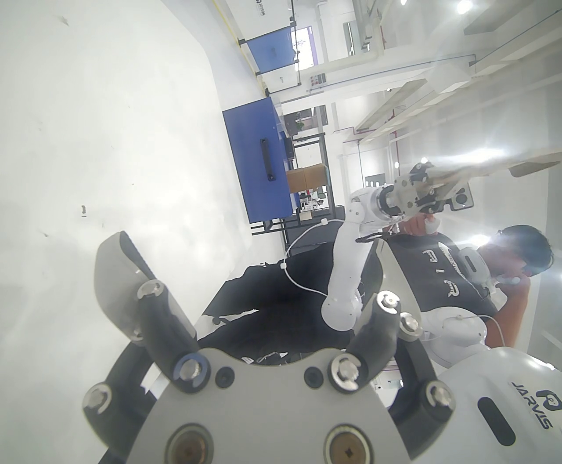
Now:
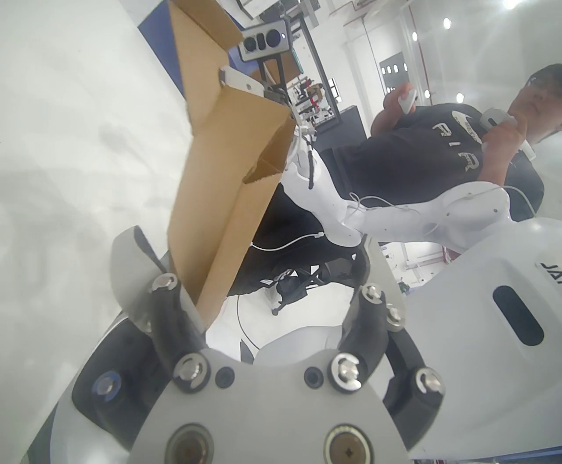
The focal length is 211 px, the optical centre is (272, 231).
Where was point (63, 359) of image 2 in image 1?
hidden
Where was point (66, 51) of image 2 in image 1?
[182, 123]
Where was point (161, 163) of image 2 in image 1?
[216, 227]
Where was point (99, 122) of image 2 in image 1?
[190, 185]
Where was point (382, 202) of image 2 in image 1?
hidden
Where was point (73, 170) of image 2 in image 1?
[168, 222]
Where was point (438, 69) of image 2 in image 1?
hidden
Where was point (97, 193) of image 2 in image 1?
[177, 246]
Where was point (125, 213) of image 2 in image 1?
[189, 267]
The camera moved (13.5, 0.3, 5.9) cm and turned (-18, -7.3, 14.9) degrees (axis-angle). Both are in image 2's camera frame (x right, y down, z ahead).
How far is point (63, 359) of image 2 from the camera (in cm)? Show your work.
Same point in image 1: hidden, so can't triangulate
Depth: about 19.5 cm
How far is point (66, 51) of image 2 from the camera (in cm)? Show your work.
Same point in image 1: (182, 123)
Lens distortion: too large to triangulate
Depth: about 29.5 cm
